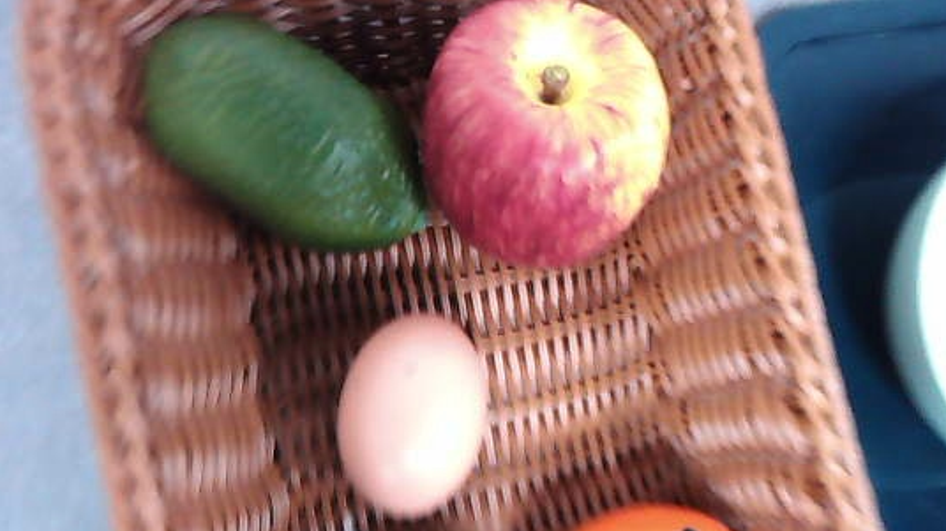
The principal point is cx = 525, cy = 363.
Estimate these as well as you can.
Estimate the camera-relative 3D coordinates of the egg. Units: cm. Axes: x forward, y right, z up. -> [22.6, -3.1, -0.8]
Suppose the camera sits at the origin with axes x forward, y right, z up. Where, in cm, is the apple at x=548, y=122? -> [20.4, 0.6, 6.2]
